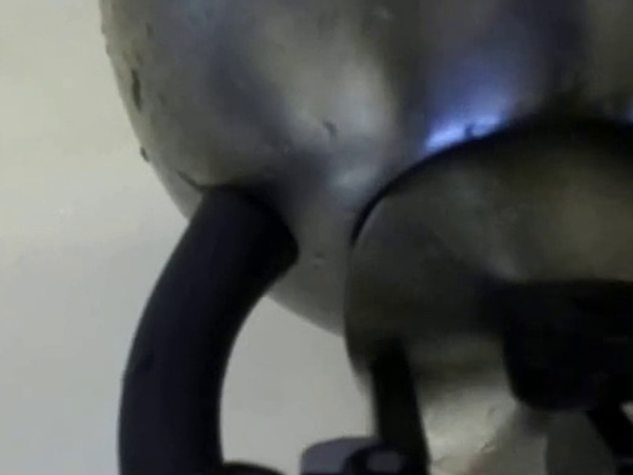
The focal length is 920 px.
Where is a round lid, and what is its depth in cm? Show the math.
Position in the image: (439, 254)
Edges: (473, 142), (615, 402)
Apparent size = sqrt((615 - 473)**2 + (402 - 142)**2) = 296 px
True size ~ 4.3 cm
Distance from the camera = focal length * true size / apparent size = 920 * 4.3 / 296 = 13.4 cm
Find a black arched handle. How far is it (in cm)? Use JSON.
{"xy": [183, 366], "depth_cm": 14.1}
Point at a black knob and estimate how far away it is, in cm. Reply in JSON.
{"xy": [603, 345], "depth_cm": 12.9}
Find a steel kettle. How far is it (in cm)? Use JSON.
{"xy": [552, 1], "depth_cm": 12.0}
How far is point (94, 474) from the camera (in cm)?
34.0
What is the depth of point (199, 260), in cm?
15.0
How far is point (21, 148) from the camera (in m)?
0.342
